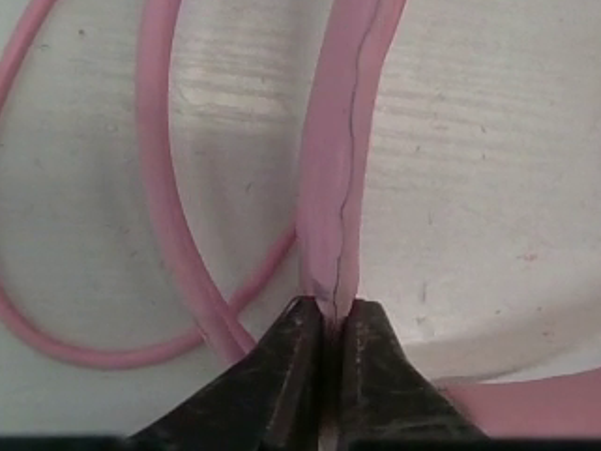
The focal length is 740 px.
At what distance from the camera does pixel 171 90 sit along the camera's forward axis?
0.174 m

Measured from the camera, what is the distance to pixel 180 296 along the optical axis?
178mm

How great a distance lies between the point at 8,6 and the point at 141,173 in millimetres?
46

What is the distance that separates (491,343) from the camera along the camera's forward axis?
0.623 feet

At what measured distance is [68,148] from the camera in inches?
6.79

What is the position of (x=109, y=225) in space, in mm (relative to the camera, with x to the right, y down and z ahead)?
(-44, 0, 175)

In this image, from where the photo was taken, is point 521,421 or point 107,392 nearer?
point 521,421

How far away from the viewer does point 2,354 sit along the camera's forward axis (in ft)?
0.573

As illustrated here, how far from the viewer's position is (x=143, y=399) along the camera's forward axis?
0.180 metres

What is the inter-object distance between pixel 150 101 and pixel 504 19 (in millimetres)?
90

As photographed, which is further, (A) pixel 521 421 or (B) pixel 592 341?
(B) pixel 592 341

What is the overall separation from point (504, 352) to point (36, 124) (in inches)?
5.04

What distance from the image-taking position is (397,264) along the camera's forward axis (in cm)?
18.5

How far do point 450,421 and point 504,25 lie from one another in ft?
0.422

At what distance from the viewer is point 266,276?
18.1cm

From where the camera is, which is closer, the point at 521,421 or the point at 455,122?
the point at 521,421

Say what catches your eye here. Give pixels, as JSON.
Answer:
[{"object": "flat pink headband", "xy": [362, 58]}]

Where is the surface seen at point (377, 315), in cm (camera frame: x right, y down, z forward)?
(1.4, 1.6, 13.4)
